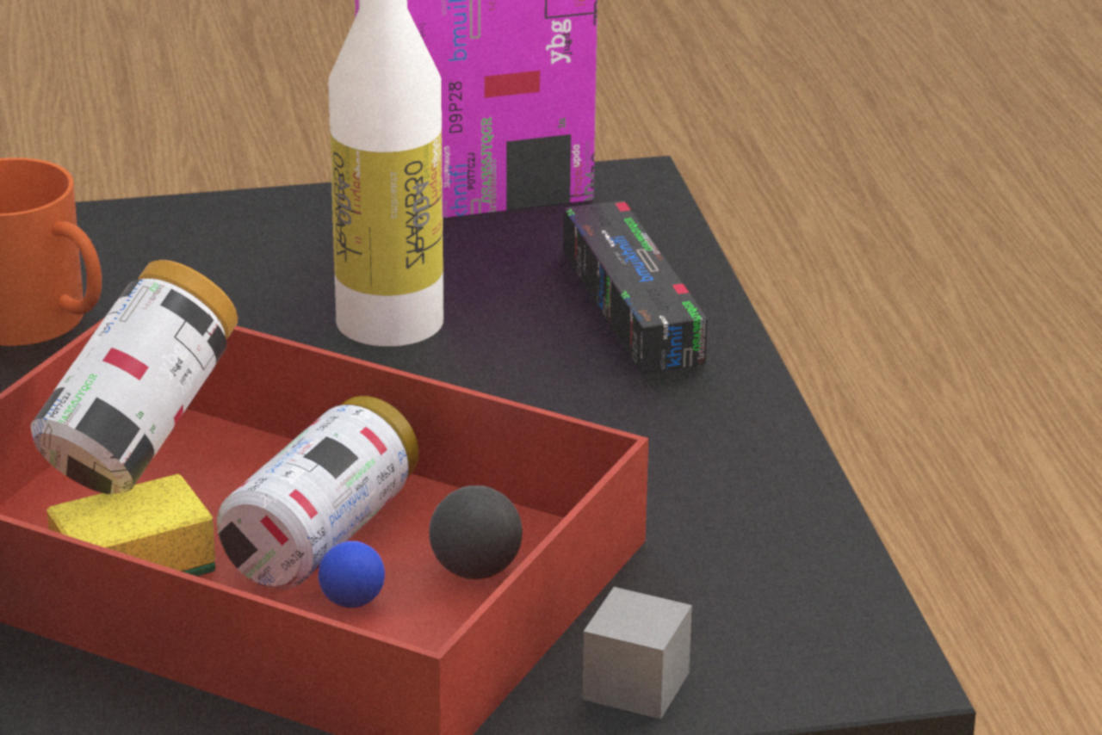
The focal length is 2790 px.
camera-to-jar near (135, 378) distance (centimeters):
166
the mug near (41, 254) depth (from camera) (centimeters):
192
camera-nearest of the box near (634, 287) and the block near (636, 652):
block
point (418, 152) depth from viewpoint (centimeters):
188
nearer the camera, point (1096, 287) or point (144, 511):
point (144, 511)
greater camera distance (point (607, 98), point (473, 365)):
point (607, 98)
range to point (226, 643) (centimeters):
157
